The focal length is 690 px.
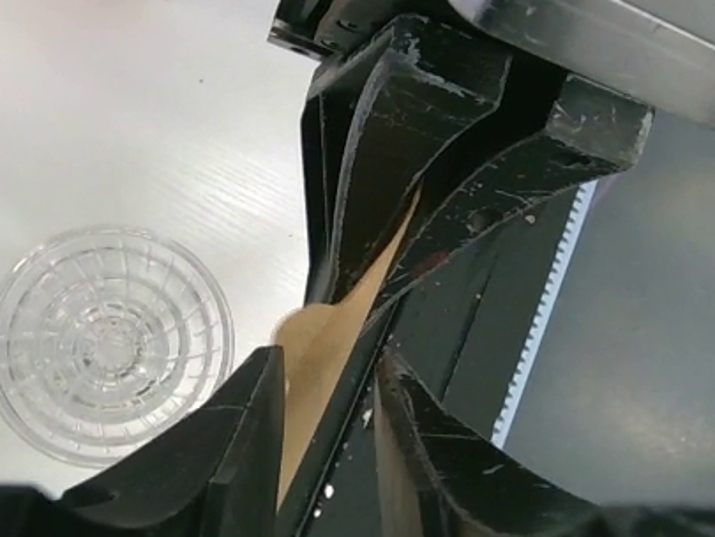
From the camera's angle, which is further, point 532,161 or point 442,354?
point 442,354

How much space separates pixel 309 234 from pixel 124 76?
1.228 ft

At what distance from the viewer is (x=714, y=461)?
65.3cm

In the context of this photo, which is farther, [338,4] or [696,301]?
[696,301]

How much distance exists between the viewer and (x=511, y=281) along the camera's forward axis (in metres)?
0.610

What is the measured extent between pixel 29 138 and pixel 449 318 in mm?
358

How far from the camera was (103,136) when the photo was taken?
513mm

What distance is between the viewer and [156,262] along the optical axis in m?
0.382

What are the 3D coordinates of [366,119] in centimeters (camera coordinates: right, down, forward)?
(0.2, -3.0, 14.1)

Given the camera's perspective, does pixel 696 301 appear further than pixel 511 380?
Yes

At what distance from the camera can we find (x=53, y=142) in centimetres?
49.9

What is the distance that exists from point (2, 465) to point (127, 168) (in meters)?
0.229

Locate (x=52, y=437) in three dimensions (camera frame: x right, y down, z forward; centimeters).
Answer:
(-13.1, 7.2, 28.6)

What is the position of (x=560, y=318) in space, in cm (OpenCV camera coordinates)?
(18.0, 4.5, 62.3)

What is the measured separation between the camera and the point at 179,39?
0.547 metres

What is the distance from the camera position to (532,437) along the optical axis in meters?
0.592

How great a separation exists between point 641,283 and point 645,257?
0.026m

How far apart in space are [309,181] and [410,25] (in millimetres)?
100

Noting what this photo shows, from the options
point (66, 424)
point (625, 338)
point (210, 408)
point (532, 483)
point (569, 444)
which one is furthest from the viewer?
point (625, 338)

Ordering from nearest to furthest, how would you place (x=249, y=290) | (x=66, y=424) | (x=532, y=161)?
(x=532, y=161), (x=66, y=424), (x=249, y=290)

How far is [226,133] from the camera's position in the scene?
1.795 feet

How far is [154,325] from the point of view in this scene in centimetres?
35.6

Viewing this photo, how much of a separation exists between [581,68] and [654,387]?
0.629 meters
